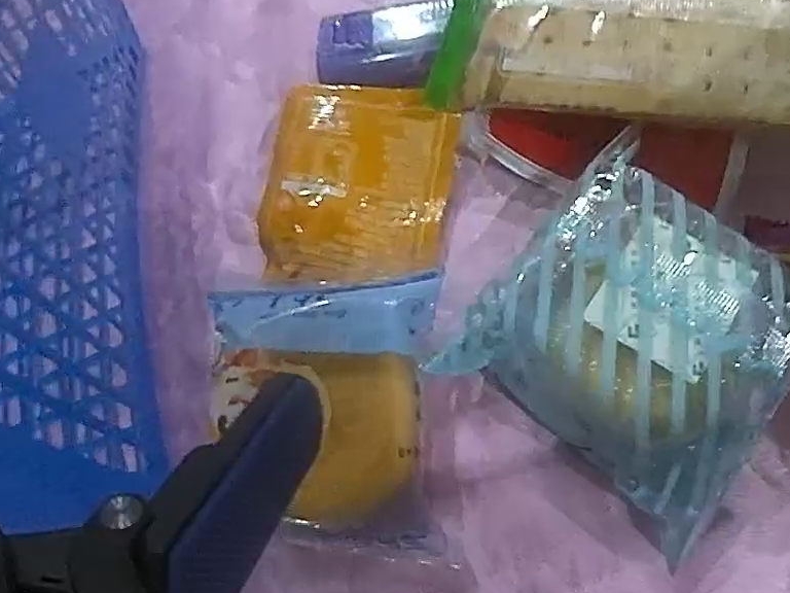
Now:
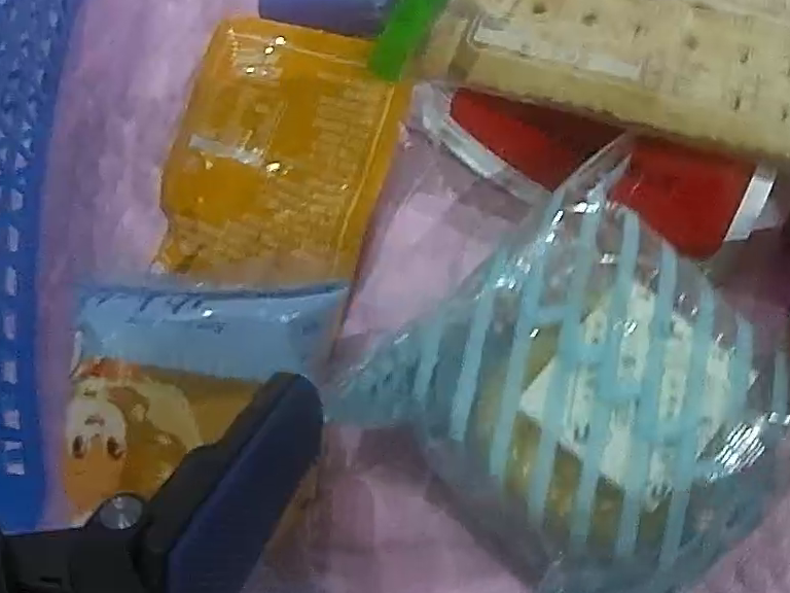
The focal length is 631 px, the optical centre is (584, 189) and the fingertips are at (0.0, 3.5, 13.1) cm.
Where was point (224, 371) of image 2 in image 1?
[350, 347]
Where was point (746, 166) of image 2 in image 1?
[727, 133]
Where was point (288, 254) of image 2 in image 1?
[378, 261]
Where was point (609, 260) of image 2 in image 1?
[634, 208]
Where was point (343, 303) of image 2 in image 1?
[436, 287]
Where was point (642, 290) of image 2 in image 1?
[662, 223]
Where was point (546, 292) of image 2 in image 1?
[591, 235]
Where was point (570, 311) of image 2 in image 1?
[611, 246]
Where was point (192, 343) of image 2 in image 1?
[320, 328]
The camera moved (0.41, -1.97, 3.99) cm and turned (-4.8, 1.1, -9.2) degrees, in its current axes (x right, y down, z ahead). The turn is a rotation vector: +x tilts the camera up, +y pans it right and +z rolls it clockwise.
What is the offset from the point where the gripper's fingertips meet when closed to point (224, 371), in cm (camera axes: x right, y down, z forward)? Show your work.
In image 1: (350, 347)
Lens distortion: too large to triangulate
Depth ≈ 11.1 cm
Right of the camera ≈ -7.4 cm
Down from the camera ≈ 3.8 cm
Offset = (right, down, depth) - fingertips = (-7.4, 3.8, 11.1) - (0.0, 3.5, 13.1) = (-7.4, 0.3, -2.0) cm
Is that point where the fingertips would close? no
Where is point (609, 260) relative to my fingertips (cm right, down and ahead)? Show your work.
In image 1: (634, 208)
Lens distortion: small
Without the rotation = (634, 208) rotated by (4.8, -1.1, 9.2) degrees = (622, 162)
Shift in y = 162 - 260 = -98 px
Pixels from centre = 162 - 189 = -27 px
Depth = (focal length * move down - pixels from centre * move ahead) / shift = (631 * (-1.97) - (-27) * 3.99) / (-98) = (-1243.07 - (-107.73)) / (-98) = -1135.34 / (-98) = 11.6 cm
Right of the camera = (x - centre x) * depth / focal length = (609 - 584) * 11.6 / 631 = 0.5 cm
Down from the camera = (y - centre y) * depth / focal length = (260 - 189) * 11.6 / 631 = 1.3 cm
Offset = (right, down, depth) - fingertips = (0.5, 1.3, 11.6) - (0.0, 3.5, 13.1) = (0.5, -2.2, -1.5) cm
Is that point where the fingertips would close? no
